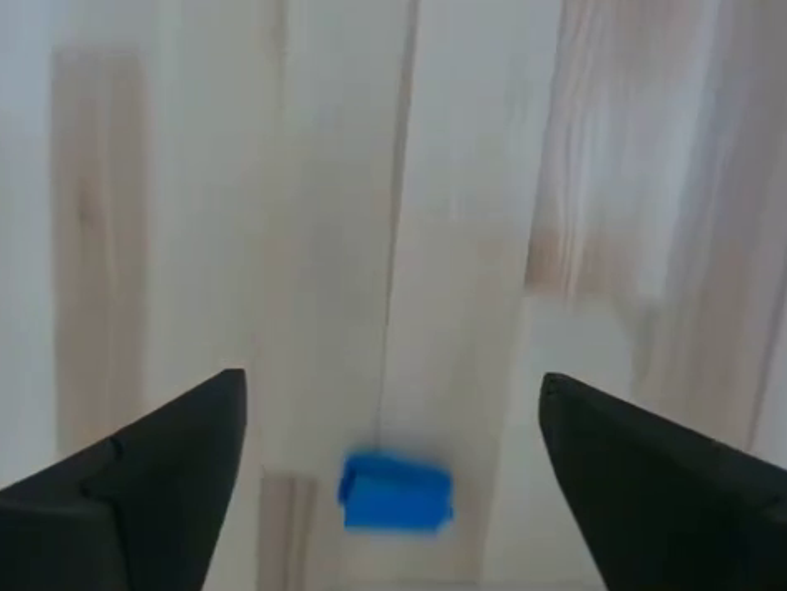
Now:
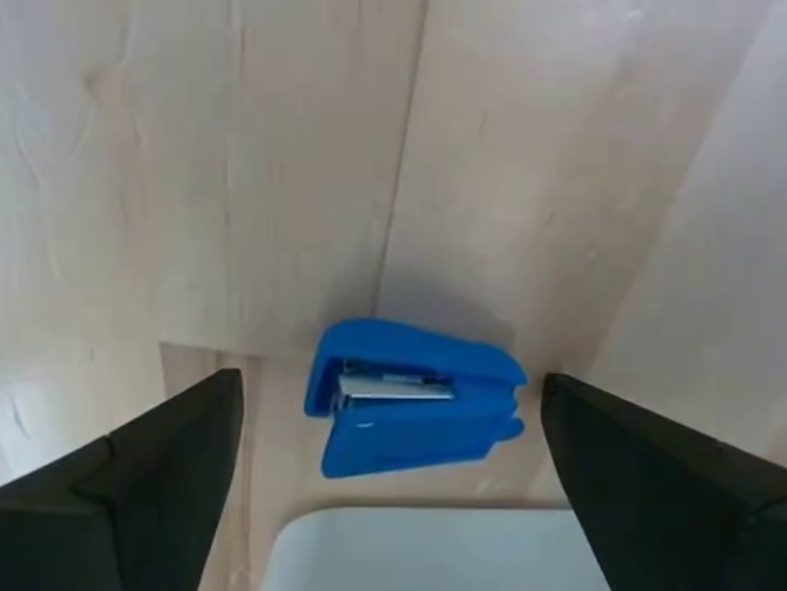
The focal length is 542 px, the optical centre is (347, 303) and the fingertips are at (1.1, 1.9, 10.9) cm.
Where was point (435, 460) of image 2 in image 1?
[406, 530]
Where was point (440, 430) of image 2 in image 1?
[408, 505]
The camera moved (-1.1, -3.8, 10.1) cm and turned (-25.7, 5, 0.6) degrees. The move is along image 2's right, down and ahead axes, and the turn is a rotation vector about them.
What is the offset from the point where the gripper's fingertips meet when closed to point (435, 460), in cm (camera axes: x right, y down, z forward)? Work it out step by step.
Same point in image 1: (406, 530)
Lens distortion: small
With the camera's turn undone = (406, 530) rotated by (25.7, -5, -0.6) degrees = (356, 274)
Parallax in y = 274 − 460 = -186 px
Pixels from centre = 274 − 303 = -29 px
Depth = (focal length × move down − pixels from centre × move ahead) / parallax = (542 × (-3.8) − (-29) × 10.1) / (-186) = (-2059.6 − (-292.9)) / (-186) = -1766.7 / (-186) = 9.5 cm
Right of the camera = (x − centre x) × depth / focal length = (435 − 347) × 9.5 / 542 = 1.5 cm
Down from the camera = (y − centre y) × depth / focal length = (460 − 303) × 9.5 / 542 = 2.8 cm
From the fingertips = (right, down, depth) − fingertips = (1.5, 2.8, 9.5) − (1.1, 1.9, 10.9) = (0.4, 0.9, -1.4) cm
Between the fingers? yes
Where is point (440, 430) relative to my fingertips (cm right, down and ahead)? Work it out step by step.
Same point in image 1: (408, 505)
Lens distortion: small
With the camera's turn undone = (408, 505) rotated by (25.7, -5, -0.6) degrees = (358, 252)
Parallax in y = 252 − 430 = -178 px
Pixels from centre = 252 − 303 = -51 px
Depth = (focal length × move down − pixels from centre × move ahead) / parallax = (542 × (-3.8) − (-51) × 10.1) / (-178) = (-2059.6 − (-515.1)) / (-178) = -1544.5 / (-178) = 8.7 cm
Right of the camera = (x − centre x) × depth / focal length = (440 − 347) × 8.7 / 542 = 1.5 cm
Down from the camera = (y − centre y) × depth / focal length = (430 − 303) × 8.7 / 542 = 2.0 cm
From the fingertips = (right, down, depth) − fingertips = (1.5, 2.0, 8.7) − (1.1, 1.9, 10.9) = (0.4, 0.1, -2.2) cm
Between the fingers? yes
